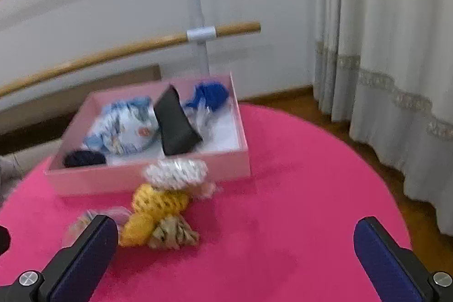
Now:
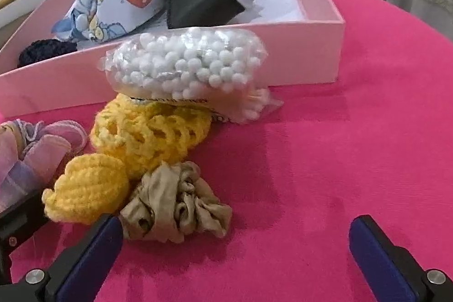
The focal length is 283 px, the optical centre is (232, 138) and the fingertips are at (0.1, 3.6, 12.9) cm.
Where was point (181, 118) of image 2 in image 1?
[175, 197]
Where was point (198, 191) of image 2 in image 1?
[185, 227]
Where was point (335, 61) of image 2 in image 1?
[248, 167]
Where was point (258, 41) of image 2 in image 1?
[205, 165]
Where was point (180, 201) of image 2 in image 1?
[178, 229]
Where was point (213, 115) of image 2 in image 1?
[189, 196]
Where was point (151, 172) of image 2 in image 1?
[164, 220]
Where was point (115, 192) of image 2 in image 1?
[149, 228]
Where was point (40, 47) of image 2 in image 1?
[81, 154]
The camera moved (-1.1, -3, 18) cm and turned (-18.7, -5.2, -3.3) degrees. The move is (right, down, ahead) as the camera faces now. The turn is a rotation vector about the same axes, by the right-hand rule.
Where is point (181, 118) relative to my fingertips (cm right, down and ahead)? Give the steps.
In image 1: (175, 197)
Lens distortion: too large to triangulate
Depth by eye ≈ 13.8 cm
Right of the camera = (x − centre x) × depth / focal length = (181 − 232) × 13.8 / 283 = -2.5 cm
Down from the camera = (y − centre y) × depth / focal length = (118 − 138) × 13.8 / 283 = -1.0 cm
Offset = (right, down, depth) − fingertips = (-2.5, -1.0, 13.8) − (0.1, 3.6, 12.9) = (-2.6, -4.6, 0.9) cm
Between the fingers? no
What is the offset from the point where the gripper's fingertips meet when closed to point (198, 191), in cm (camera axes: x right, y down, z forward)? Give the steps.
In image 1: (185, 227)
Lens distortion: too large to triangulate
Depth by eye ≈ 12.6 cm
Right of the camera = (x − centre x) × depth / focal length = (198 − 232) × 12.6 / 283 = -1.5 cm
Down from the camera = (y − centre y) × depth / focal length = (191 − 138) × 12.6 / 283 = 2.4 cm
Offset = (right, down, depth) − fingertips = (-1.5, 2.4, 12.6) − (0.1, 3.6, 12.9) = (-1.6, -1.2, -0.3) cm
Between the fingers? maybe
